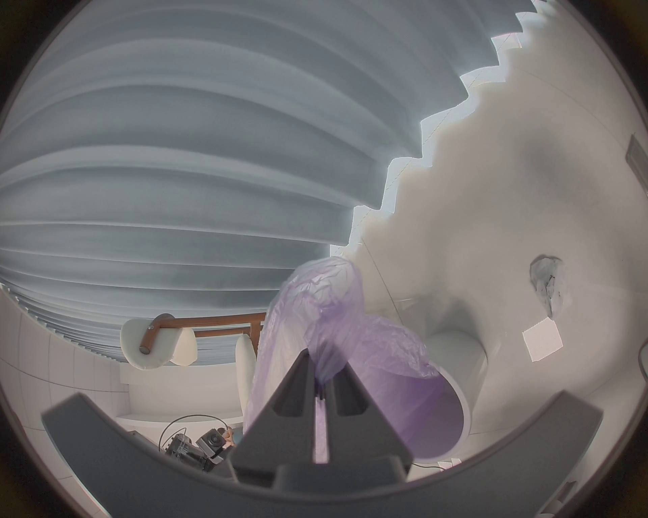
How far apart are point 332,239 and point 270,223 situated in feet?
0.781

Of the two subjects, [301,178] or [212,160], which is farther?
[301,178]

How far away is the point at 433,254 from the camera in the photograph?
429 millimetres

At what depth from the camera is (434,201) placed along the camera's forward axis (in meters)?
0.426

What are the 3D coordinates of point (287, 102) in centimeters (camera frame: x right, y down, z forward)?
(-7.8, -34.6, 30.1)

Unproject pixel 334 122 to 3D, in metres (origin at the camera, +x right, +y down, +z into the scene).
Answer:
(0.028, -0.339, 0.365)

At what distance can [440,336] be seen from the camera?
0.353 meters

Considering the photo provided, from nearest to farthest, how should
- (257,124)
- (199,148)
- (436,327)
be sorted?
(199,148) < (257,124) < (436,327)

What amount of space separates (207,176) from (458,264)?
69.9 centimetres

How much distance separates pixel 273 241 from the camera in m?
0.662

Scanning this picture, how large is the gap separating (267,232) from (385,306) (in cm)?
45.1

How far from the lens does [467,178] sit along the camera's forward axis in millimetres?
342

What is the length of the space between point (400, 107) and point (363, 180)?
0.771ft

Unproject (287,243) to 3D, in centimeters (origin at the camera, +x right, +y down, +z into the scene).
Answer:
(-14.5, -6.3, 69.1)

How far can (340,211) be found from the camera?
63.7 cm

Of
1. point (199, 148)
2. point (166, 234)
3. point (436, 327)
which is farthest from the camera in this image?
point (166, 234)

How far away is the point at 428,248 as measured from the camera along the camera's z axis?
17.48 inches

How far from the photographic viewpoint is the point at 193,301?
0.749 metres

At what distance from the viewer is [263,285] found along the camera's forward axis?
2.640 ft

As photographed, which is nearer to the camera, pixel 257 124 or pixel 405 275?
pixel 257 124

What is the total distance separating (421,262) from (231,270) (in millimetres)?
731

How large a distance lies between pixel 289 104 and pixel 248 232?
0.356 metres

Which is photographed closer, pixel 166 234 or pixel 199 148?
pixel 199 148
